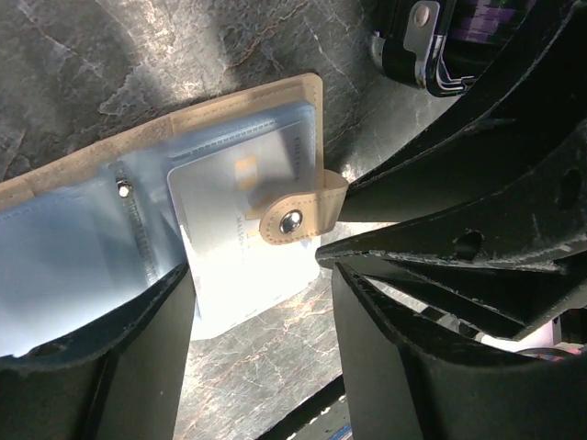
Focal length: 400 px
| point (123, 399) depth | 2.8in |
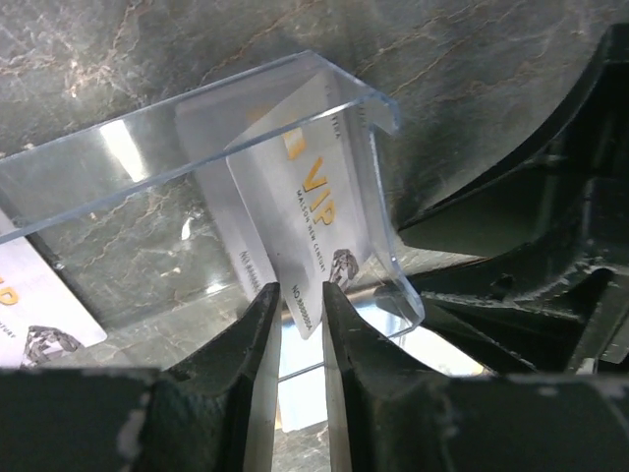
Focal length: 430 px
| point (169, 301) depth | 7.9in |
